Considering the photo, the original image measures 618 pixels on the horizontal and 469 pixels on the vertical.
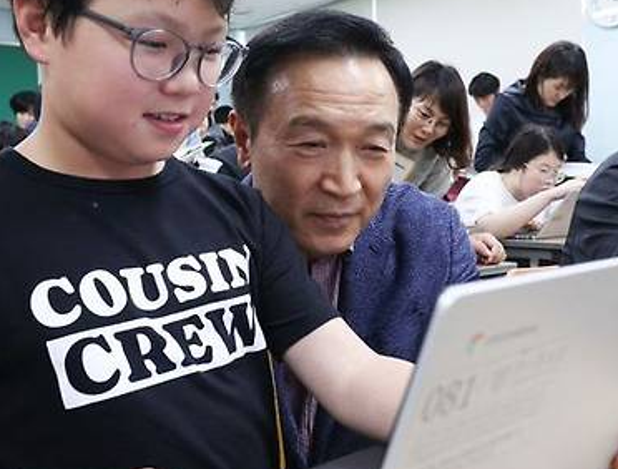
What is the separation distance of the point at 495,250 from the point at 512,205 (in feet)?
3.14

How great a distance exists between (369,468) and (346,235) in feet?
1.45

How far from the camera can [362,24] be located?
3.60 ft

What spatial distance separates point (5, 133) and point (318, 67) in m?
4.64

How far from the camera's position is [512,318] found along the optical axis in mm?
352

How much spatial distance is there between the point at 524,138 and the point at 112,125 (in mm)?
2899

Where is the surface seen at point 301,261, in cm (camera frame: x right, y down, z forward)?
(-1, 3, 95)

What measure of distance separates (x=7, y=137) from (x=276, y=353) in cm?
471

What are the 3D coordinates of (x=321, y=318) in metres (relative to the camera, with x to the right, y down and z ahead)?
(0.01, 0.09, 0.88)

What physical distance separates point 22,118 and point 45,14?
5795mm

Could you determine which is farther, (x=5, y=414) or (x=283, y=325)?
(x=283, y=325)

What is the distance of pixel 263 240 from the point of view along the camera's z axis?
3.02ft

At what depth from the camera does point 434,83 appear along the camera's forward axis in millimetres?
2898

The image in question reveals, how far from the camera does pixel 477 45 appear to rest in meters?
7.22

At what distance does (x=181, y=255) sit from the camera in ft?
2.70

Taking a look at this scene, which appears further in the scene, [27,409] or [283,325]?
[283,325]

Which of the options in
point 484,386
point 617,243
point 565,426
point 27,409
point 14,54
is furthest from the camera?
point 14,54

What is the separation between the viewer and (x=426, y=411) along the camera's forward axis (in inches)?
13.1

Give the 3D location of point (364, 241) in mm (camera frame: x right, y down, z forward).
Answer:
(82, 11, 1168)

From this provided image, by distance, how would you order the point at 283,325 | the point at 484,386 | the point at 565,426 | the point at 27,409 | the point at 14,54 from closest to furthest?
the point at 484,386 → the point at 565,426 → the point at 27,409 → the point at 283,325 → the point at 14,54

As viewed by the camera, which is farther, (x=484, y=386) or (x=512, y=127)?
(x=512, y=127)

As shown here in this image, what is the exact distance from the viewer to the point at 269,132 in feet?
3.54

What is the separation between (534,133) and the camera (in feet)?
11.1
